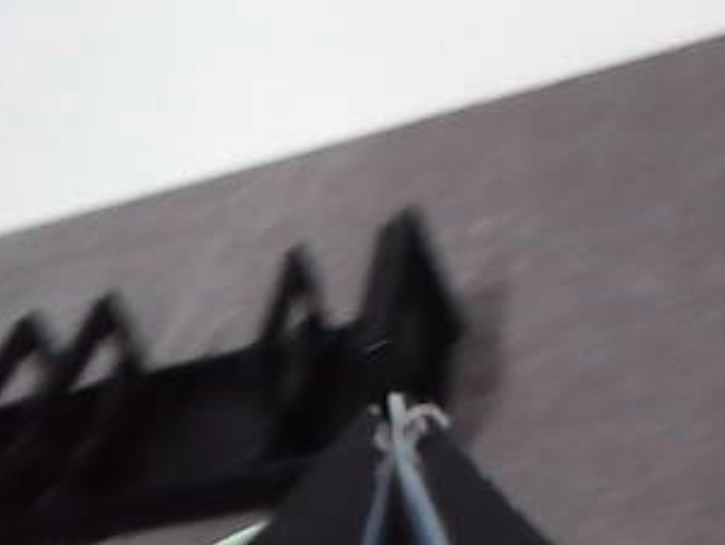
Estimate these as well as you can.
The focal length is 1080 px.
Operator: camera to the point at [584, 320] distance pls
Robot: Somewhere near 536 mm.
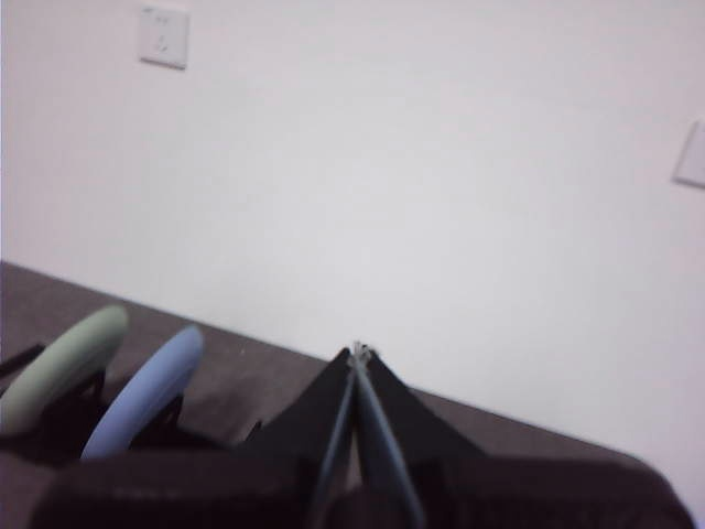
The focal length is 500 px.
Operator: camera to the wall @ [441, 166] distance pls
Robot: Somewhere near 771 mm.
